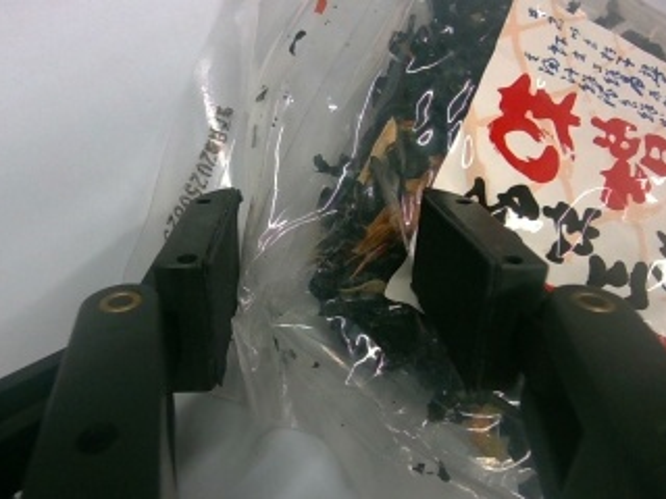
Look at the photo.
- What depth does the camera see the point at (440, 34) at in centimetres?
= 12.1
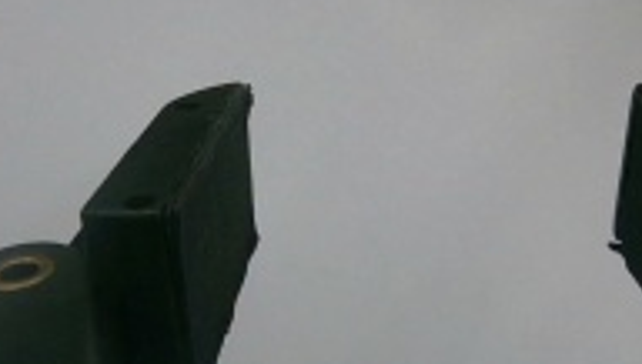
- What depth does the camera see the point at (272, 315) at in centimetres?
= 21.3
